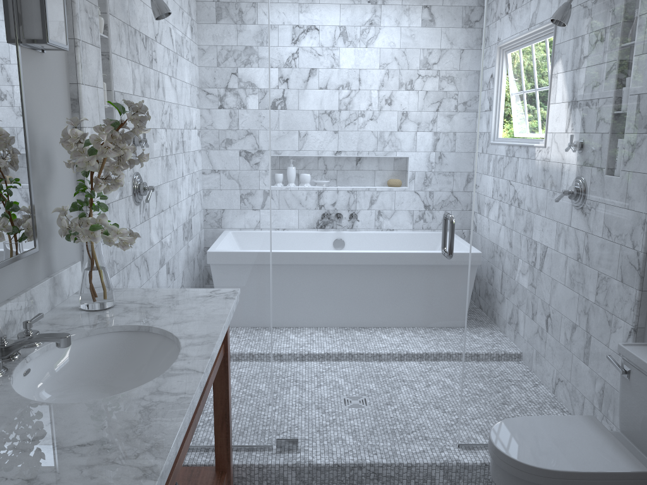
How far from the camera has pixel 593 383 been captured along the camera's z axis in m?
4.65

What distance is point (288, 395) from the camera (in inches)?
177

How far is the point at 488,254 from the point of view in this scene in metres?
5.90

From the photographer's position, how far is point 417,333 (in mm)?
5257

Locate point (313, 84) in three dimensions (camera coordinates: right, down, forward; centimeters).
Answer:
(-12, -187, 664)

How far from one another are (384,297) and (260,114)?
273cm

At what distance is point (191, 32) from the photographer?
672 cm

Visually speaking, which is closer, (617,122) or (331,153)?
(617,122)

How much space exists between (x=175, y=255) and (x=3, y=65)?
3.99 m

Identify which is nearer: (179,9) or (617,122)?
(617,122)

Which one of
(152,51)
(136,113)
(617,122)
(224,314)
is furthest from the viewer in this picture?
(152,51)

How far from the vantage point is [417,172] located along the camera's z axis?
6.38m

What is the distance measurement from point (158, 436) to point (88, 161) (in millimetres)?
975

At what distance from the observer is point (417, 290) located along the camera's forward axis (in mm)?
5392

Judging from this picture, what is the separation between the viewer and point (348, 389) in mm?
4488

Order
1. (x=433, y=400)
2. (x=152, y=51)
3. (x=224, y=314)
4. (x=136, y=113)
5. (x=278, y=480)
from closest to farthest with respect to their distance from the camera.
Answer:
(x=136, y=113) → (x=224, y=314) → (x=278, y=480) → (x=433, y=400) → (x=152, y=51)

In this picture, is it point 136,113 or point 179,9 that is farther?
point 179,9

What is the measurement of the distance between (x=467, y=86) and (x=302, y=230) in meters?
2.66

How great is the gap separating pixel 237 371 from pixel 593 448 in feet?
11.3

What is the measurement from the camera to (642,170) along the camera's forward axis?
4860 mm

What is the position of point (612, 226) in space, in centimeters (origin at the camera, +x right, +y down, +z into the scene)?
(248, -14, 481)

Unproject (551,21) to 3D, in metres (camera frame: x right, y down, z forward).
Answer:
(2.25, -2.18, 5.54)

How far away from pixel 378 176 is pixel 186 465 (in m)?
4.57
